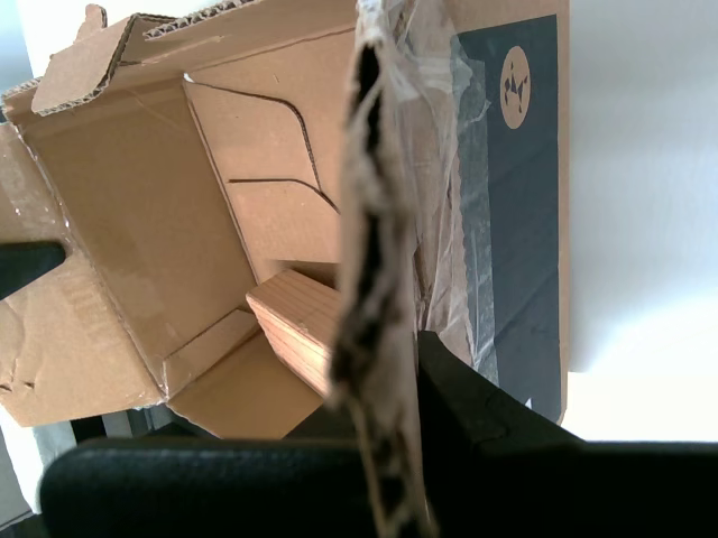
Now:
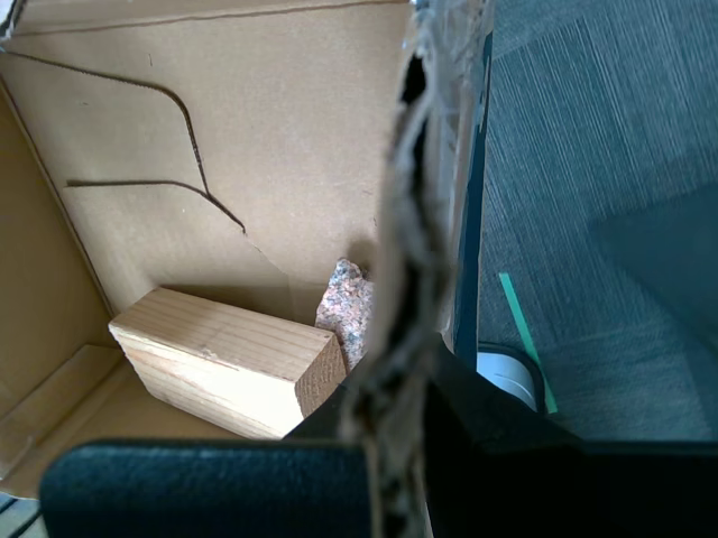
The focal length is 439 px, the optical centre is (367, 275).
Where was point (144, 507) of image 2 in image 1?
on the gripper
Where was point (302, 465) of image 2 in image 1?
on the gripper
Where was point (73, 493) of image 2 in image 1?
on the gripper
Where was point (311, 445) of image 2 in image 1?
on the gripper
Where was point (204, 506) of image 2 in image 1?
on the gripper
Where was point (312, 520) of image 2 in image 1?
on the gripper
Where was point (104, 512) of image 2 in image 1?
on the gripper
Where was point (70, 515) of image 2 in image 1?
on the gripper
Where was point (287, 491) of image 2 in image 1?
on the gripper
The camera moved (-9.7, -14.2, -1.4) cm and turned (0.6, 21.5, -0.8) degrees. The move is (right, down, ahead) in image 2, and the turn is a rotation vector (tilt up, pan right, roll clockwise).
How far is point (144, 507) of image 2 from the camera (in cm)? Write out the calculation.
Match in image 1: it moves with the camera, so can't triangulate
Depth ≈ 3.7 cm
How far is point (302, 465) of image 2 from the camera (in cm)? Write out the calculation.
Match in image 1: it moves with the camera, so can't triangulate
Depth ≈ 3.5 cm
